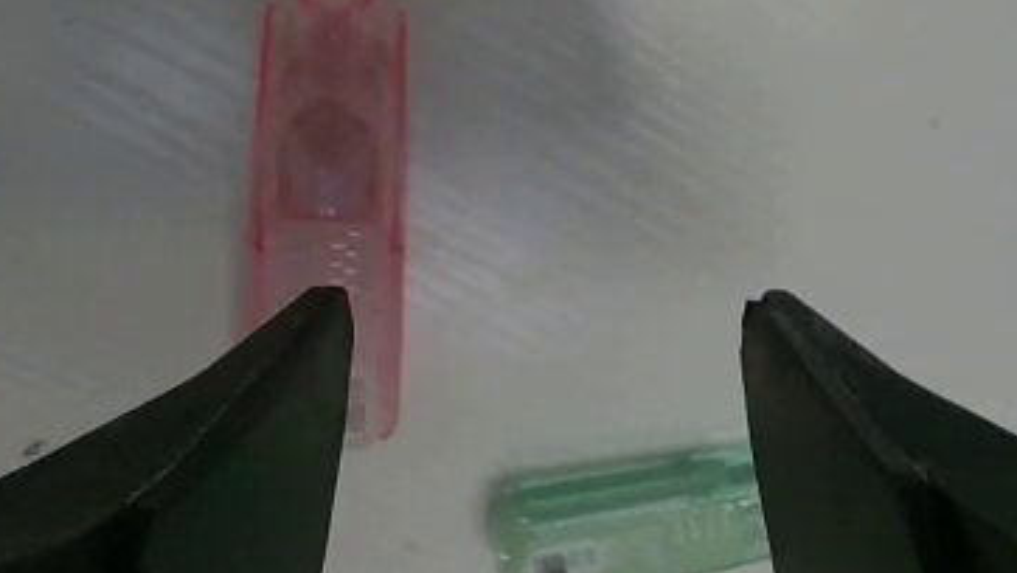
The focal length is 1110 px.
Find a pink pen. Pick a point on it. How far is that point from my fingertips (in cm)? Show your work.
Where the fingertips would meet: at (544, 304), depth ≈ 14.9 cm
Pink pen: at (330, 136), depth ≈ 17.1 cm
Ahead = object depth - fingertip depth = 17.1 - 14.9 = 2.2 cm
Right of the fingertips ≈ -3.4 cm
Down from the fingertips ≈ -2.3 cm
Total distance = sqrt(ahead^2 + right^2 + down^2) = sqrt(2.2^2 + (-3.4)^2 + (-2.3)^2) = 4.7 cm
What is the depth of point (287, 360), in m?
0.11
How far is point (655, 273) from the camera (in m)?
0.20
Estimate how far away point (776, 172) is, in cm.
19.2
